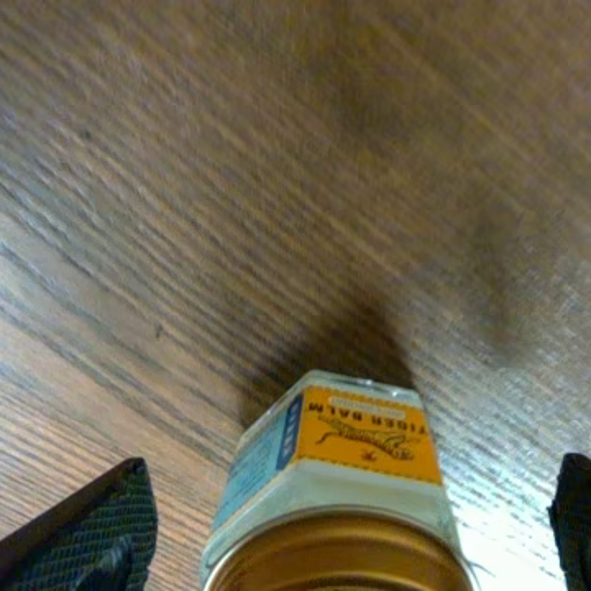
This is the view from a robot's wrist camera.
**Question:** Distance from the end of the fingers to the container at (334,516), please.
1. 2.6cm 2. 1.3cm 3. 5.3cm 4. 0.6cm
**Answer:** 1.

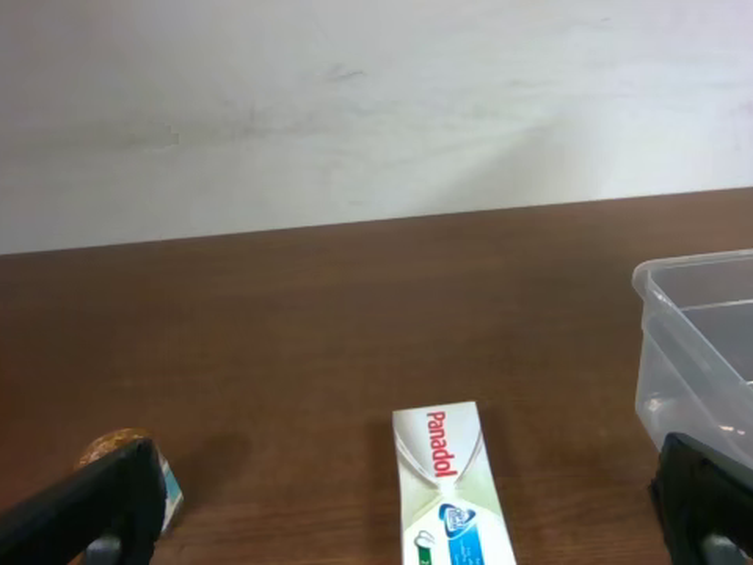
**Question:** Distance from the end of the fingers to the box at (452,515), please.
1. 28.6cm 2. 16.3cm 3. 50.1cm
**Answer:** 2.

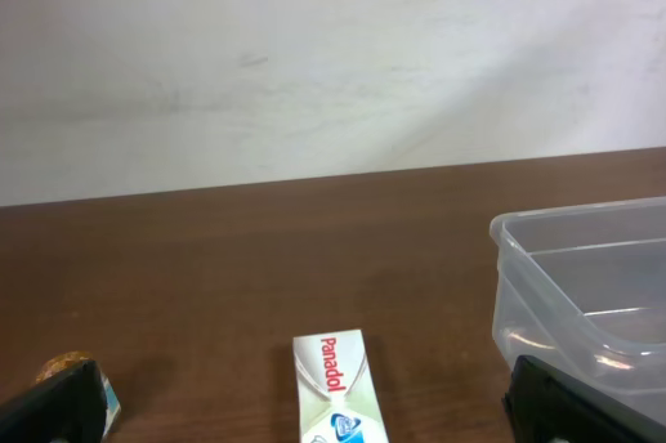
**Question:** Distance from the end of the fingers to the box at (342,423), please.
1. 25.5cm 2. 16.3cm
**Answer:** 2.

